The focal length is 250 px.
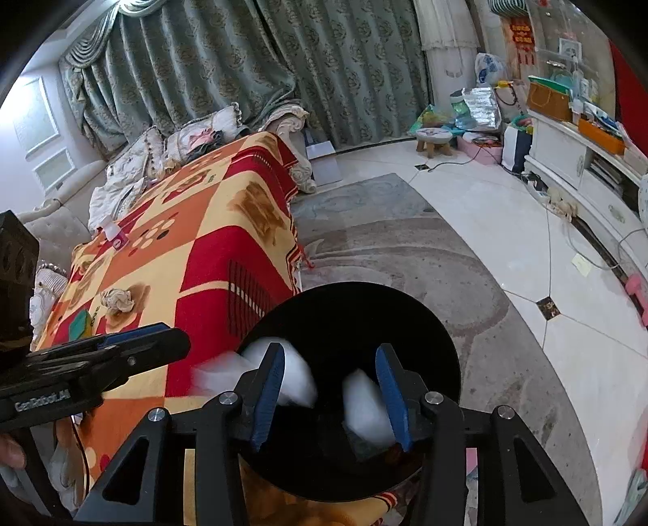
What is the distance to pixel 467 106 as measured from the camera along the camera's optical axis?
116.5 centimetres

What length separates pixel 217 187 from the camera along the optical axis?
522 mm

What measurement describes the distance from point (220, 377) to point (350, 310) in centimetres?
14.3

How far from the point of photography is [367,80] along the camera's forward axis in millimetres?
1440

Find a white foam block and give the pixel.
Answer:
(365,405)

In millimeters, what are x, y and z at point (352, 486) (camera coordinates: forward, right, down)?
(128, 18, 134)

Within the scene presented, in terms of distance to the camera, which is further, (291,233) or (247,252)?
(291,233)

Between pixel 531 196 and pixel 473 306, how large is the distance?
90.8 cm

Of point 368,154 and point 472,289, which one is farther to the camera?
point 368,154

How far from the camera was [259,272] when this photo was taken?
1.218 ft

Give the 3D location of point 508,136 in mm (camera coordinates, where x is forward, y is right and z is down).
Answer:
(1028, 1139, -940)

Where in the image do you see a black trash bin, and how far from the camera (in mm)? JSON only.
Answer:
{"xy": [425, 324], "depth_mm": 205}

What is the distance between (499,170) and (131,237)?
1853mm

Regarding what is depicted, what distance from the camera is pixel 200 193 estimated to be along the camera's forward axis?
534 millimetres

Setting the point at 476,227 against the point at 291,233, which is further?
the point at 476,227

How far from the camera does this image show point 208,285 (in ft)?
0.92

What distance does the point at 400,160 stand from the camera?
57.85 inches

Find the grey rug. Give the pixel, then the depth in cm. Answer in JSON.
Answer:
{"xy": [405, 251], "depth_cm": 90.9}

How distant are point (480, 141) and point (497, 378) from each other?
4.920 ft

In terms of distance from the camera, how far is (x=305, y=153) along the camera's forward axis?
1.38m
